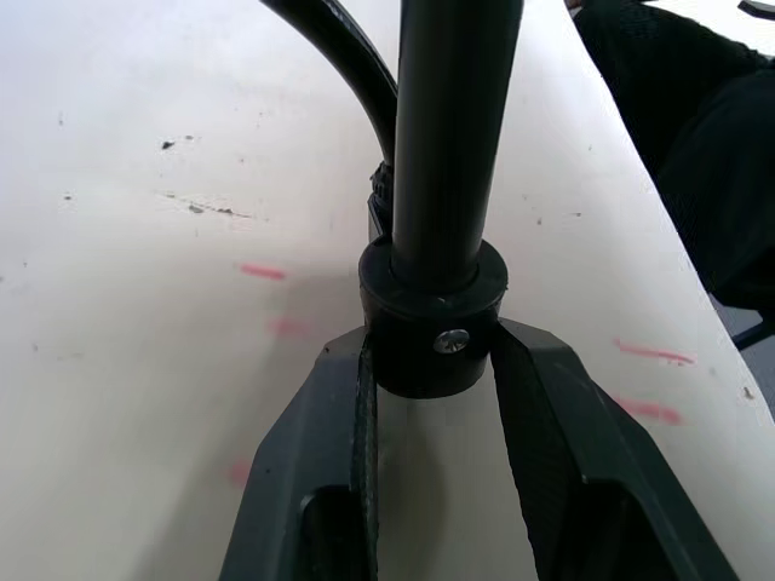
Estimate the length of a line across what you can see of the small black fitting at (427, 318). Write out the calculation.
Real span ~ 2.4 cm
Edge pixels: (366, 315), (496, 322)
Span in the image = sqrt((496 - 366)**2 + (322 - 315)**2) = 130 px
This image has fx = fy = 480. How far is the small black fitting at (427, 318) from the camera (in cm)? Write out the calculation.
Depth = focal length * real span / span in the image = 480 * 2.4 / 130 = 8.9 cm
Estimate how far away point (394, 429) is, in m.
0.102
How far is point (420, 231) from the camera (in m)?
0.076
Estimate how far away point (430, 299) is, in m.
0.083
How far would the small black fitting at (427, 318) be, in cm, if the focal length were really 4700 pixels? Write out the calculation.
Depth = focal length * real span / span in the image = 4700 * 2.4 / 130 = 86.8 cm
